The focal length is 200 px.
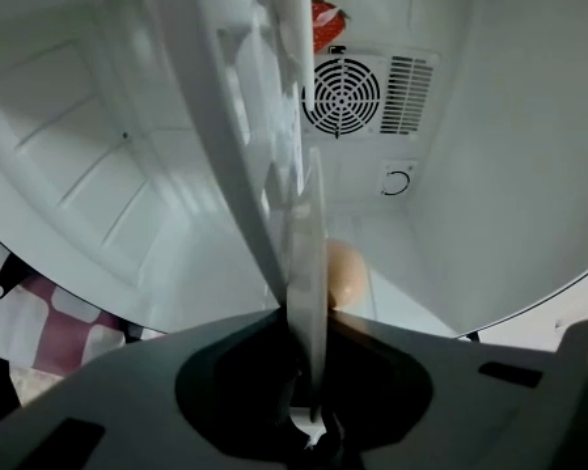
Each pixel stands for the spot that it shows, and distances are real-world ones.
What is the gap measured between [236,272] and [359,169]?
217 millimetres

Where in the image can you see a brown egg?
(345, 275)

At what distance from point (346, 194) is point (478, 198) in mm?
172

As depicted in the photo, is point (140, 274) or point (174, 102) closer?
point (174, 102)

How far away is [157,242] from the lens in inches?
9.90

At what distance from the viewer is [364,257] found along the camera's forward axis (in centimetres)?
25.6

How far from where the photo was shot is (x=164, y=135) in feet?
0.68

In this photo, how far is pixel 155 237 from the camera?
0.25m

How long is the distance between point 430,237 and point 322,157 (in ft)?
0.58

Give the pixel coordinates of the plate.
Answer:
(304, 263)

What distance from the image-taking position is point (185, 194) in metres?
0.28

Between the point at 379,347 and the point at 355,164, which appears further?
the point at 355,164

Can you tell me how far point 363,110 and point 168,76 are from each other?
216 millimetres

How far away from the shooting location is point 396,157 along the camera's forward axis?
0.739 ft

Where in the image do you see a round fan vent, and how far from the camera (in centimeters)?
[345,96], 16.4 centimeters

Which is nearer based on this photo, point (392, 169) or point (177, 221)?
point (392, 169)

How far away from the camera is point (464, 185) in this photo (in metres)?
0.16

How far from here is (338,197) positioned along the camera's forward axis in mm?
288

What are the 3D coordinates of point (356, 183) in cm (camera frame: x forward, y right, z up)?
(26.6, 8.9, 7.2)

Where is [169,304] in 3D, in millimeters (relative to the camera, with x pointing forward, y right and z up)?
(243, -170, -98)
